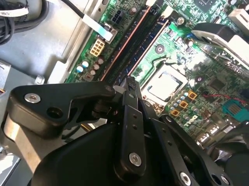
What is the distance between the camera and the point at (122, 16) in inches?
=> 6 inches
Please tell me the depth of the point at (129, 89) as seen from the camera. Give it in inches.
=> 5 inches
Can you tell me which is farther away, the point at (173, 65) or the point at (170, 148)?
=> the point at (173, 65)
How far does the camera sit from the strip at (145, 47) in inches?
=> 6 inches
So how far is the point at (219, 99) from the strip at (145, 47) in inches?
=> 6 inches
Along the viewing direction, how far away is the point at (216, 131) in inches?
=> 10 inches
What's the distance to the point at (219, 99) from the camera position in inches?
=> 9 inches
